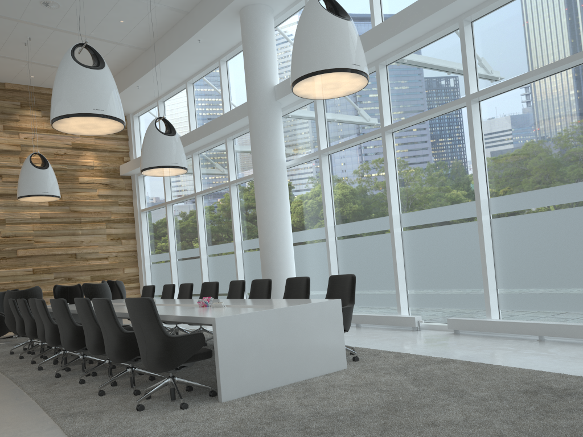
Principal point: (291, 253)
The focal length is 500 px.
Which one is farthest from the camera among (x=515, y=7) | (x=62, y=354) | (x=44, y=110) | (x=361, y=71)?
(x=44, y=110)

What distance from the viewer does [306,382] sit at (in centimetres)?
480

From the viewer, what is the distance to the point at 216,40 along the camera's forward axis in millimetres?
11006

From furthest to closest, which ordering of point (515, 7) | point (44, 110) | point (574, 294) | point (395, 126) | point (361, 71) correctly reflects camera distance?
point (44, 110)
point (395, 126)
point (515, 7)
point (574, 294)
point (361, 71)

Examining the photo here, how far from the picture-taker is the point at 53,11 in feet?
33.8

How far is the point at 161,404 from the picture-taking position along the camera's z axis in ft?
14.6

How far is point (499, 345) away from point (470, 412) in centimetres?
263

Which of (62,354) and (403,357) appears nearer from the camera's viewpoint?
(403,357)

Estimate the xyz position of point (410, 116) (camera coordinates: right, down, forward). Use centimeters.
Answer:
(184, -212, 779)

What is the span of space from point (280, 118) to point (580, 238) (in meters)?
5.82

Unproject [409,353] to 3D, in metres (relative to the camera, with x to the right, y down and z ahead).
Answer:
(1.34, 1.14, 5.75)

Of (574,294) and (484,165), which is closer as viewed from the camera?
(574,294)

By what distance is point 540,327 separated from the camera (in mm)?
5893

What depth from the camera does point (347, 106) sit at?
891 centimetres

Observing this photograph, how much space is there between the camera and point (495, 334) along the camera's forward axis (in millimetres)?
6630

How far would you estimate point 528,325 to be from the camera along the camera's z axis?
6006 millimetres

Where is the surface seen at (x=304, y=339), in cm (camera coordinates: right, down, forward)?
(13, 84, 493)

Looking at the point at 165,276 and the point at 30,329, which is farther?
the point at 165,276

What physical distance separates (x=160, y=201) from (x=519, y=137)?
1069cm

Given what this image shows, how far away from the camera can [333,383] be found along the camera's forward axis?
4657 millimetres

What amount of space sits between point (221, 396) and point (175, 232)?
409 inches

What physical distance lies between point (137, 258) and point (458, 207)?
10.9m

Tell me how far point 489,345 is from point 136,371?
3968 mm
